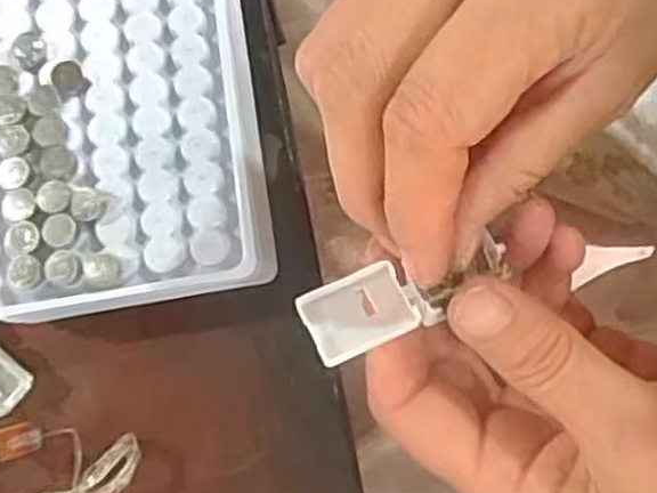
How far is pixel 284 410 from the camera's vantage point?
0.940ft

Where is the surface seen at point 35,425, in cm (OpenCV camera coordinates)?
(-10.3, 6.3, 29.7)

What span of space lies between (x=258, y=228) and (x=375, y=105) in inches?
4.41

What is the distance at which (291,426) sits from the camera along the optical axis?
0.938ft

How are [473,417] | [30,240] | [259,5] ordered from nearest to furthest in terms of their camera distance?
[473,417] < [30,240] < [259,5]

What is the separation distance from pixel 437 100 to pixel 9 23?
0.651ft

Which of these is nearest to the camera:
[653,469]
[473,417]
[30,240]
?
[653,469]

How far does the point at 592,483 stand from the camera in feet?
0.678

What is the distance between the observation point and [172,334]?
299 millimetres

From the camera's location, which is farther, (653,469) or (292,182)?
(292,182)

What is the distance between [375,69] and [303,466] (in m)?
0.158

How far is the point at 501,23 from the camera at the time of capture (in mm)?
163

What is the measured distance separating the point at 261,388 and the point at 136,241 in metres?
0.066

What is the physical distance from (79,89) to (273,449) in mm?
141

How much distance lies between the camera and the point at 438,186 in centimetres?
17.7

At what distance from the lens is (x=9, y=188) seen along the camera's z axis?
283mm

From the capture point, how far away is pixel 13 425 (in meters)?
0.296

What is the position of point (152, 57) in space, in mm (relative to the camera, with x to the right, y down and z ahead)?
(-61, -66, 290)

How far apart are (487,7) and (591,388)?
9.5cm

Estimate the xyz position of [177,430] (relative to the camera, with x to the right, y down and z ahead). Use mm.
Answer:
(-52, 64, 291)

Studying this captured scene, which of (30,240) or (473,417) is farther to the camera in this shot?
(30,240)

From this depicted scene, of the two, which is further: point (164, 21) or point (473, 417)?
point (164, 21)

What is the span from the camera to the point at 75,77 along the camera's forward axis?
287 millimetres
